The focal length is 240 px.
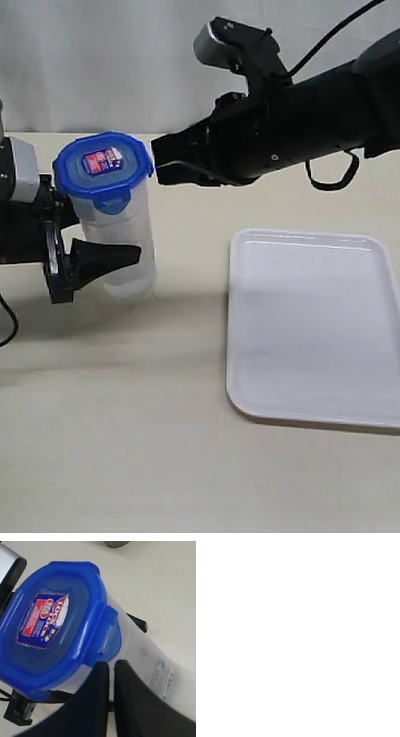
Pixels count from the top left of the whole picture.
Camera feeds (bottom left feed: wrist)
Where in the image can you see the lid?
(49, 641)

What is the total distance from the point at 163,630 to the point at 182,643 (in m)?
0.030

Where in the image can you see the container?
(152, 661)

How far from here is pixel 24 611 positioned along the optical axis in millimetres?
156

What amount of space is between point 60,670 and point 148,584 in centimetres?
26.5

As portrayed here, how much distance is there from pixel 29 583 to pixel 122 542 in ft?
0.907

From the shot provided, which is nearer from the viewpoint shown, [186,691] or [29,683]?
[29,683]

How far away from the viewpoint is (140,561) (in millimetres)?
375

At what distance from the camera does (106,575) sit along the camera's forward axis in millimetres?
396

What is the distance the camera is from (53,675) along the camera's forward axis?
0.125m

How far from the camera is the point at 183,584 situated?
1.075 feet

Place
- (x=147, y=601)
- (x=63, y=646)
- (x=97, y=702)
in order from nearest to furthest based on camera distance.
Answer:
(x=97, y=702)
(x=63, y=646)
(x=147, y=601)

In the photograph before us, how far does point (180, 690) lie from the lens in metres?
0.280

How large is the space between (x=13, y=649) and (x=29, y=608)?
2.7 cm

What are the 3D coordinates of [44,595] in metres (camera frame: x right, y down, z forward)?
(-0.033, -0.027, 0.151)

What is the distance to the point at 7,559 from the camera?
0.174 meters

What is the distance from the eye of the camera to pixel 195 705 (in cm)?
26.8

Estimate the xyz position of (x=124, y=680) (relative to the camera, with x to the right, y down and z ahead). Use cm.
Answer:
(1.0, 1.6, 9.5)

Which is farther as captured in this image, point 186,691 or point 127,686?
point 186,691
